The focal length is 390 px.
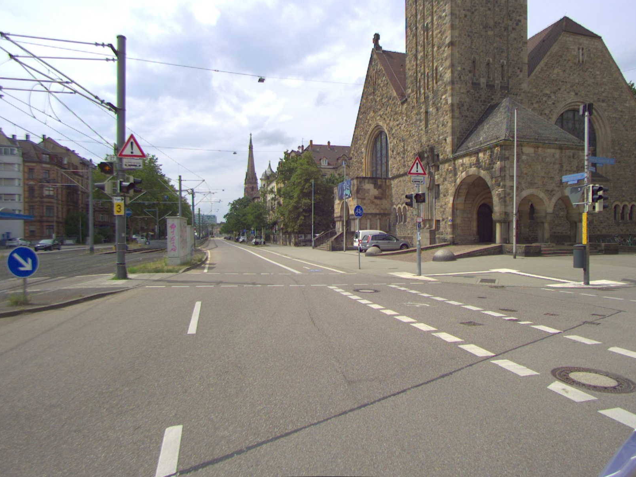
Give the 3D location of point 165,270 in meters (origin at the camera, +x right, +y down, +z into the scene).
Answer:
(-5.79, 1.15, 15.25)

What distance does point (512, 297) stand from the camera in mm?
9426

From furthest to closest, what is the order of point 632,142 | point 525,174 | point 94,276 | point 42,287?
point 632,142, point 525,174, point 94,276, point 42,287

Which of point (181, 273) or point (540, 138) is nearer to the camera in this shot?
point (181, 273)

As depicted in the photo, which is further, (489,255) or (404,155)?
(404,155)

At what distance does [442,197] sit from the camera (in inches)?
1180

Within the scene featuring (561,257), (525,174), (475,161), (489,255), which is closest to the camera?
(561,257)

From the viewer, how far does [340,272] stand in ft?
52.9

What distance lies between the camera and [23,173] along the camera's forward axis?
77123mm

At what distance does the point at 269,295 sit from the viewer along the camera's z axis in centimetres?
987

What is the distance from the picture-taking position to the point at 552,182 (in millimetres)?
24250

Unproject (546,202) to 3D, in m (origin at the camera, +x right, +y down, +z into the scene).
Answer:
(14.40, -2.18, 24.31)

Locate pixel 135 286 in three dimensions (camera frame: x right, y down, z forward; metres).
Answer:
(-4.99, 1.25, 10.99)

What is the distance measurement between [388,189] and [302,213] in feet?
49.5

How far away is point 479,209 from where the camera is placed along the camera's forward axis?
97.2 feet

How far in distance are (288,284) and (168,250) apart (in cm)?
768

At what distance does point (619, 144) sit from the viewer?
3493 centimetres

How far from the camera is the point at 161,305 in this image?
8.28 m

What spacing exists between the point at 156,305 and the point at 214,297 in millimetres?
1374

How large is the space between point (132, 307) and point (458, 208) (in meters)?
25.2

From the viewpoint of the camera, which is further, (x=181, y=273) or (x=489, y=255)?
(x=489, y=255)

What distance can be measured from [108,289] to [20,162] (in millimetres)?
85360

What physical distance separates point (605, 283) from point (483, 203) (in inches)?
735
